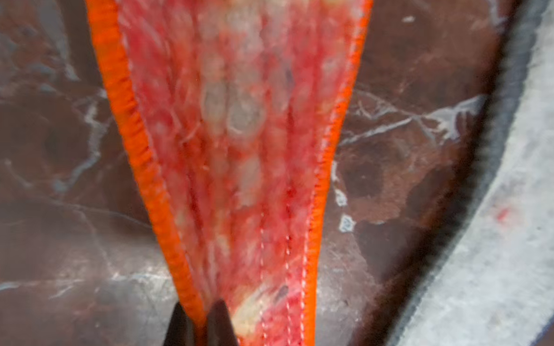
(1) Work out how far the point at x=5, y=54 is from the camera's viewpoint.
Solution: 7.0 centimeters
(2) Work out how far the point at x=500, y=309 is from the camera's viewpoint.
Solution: 13.7 centimeters
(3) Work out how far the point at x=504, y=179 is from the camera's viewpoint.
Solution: 11.8 centimeters
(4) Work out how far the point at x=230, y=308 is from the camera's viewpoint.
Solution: 9.9 centimeters
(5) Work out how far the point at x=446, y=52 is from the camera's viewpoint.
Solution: 10.5 centimeters
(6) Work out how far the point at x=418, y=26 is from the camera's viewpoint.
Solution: 10.0 centimeters
